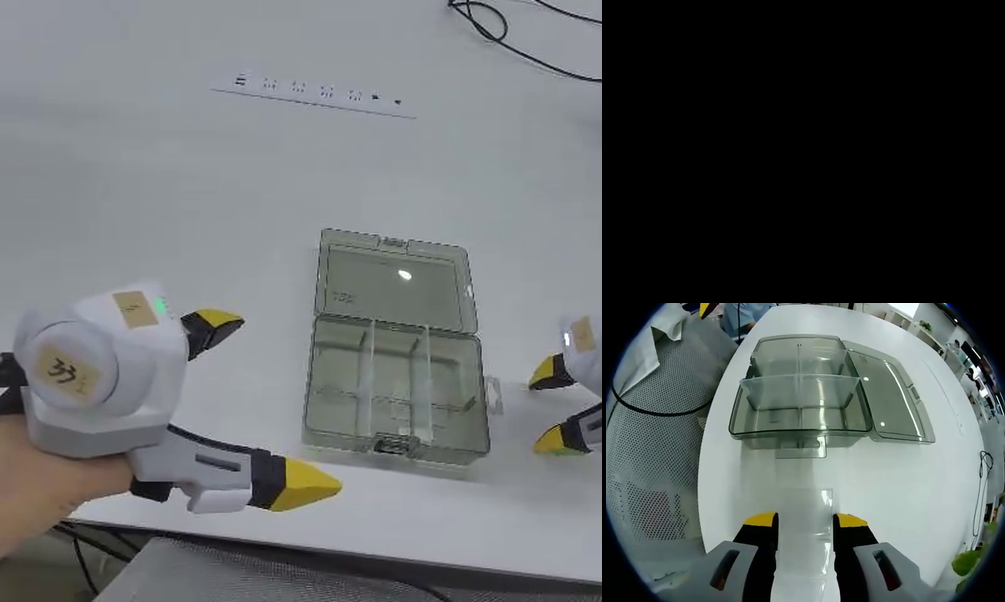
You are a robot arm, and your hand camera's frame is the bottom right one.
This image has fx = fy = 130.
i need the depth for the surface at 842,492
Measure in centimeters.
about 12.5 cm
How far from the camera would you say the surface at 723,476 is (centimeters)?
about 12.6 cm
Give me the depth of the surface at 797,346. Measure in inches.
about 5.7 in
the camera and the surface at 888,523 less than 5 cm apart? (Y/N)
N
